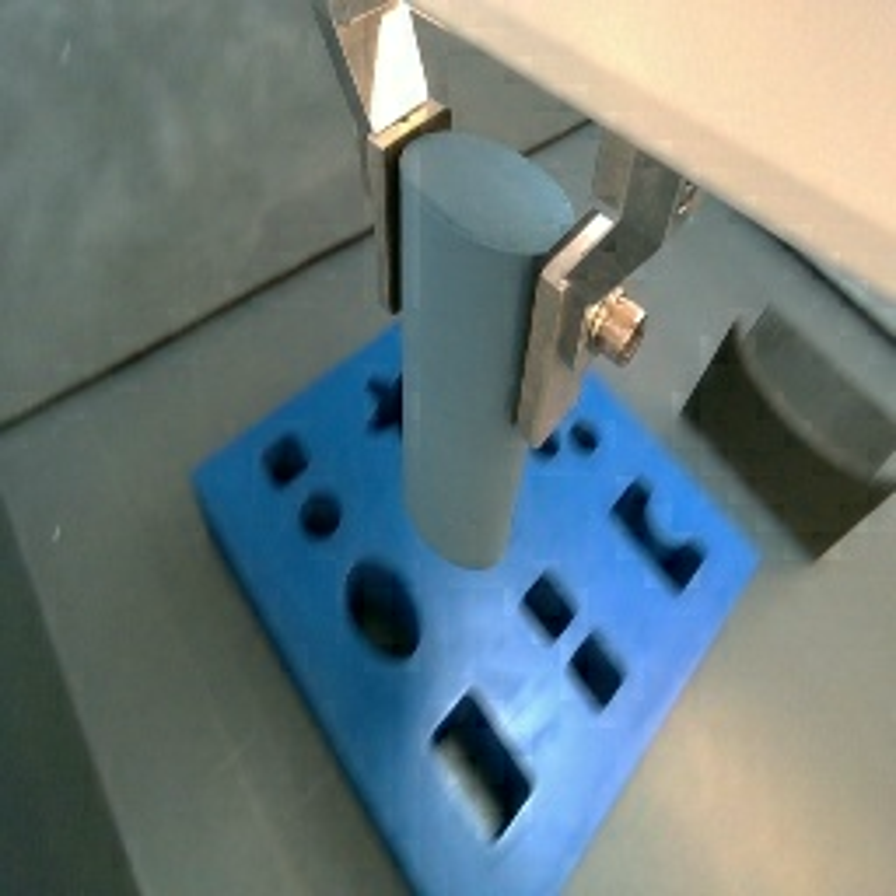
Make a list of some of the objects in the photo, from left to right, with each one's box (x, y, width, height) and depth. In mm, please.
1. blue shape sorting board: [196, 329, 560, 567]; 260 mm
2. dark gray arch block: [686, 312, 210, 244]; 354 mm

